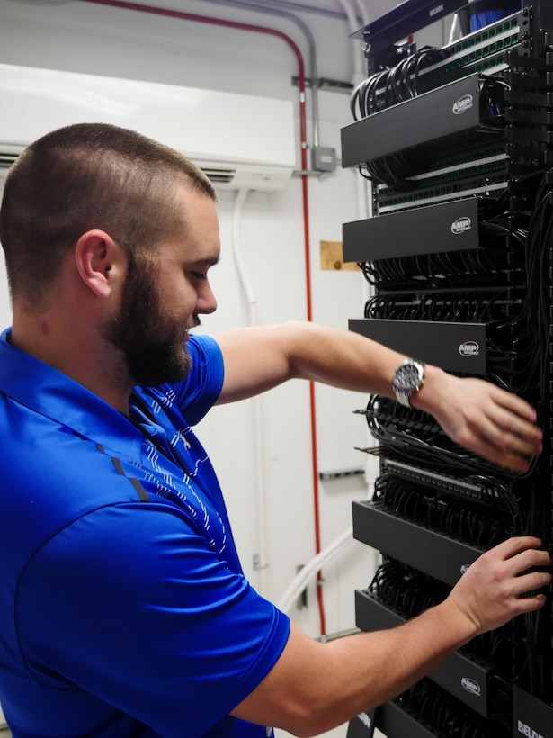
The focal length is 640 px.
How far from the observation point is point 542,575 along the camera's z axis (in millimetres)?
914

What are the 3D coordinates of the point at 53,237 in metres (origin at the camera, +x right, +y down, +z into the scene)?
(-0.27, -0.16, 0.77)

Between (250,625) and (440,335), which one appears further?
(440,335)

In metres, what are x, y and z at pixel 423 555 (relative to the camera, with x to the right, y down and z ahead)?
(0.26, 0.33, 1.12)

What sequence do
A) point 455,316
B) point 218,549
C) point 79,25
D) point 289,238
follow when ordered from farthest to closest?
point 289,238 → point 79,25 → point 455,316 → point 218,549

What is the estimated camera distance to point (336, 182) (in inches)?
105

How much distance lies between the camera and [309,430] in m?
2.67

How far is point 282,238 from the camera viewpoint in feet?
8.45

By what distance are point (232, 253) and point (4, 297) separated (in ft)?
2.76

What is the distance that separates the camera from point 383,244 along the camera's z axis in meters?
1.15

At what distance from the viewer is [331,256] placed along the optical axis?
267cm

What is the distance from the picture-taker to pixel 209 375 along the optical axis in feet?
3.91

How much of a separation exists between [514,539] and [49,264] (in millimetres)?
737

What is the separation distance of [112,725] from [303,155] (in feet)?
7.33

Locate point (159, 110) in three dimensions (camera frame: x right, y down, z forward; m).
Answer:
(-0.39, -0.86, 2.13)

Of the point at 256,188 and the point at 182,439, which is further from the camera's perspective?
the point at 256,188

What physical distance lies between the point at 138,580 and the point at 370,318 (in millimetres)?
805

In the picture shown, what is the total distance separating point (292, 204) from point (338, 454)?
1.06 m

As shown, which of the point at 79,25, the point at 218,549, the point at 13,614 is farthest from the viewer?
the point at 79,25

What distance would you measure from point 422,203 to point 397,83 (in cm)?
22

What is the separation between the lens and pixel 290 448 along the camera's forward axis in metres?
2.64

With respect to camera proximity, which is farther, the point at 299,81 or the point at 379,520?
the point at 299,81

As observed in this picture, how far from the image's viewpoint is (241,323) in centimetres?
253
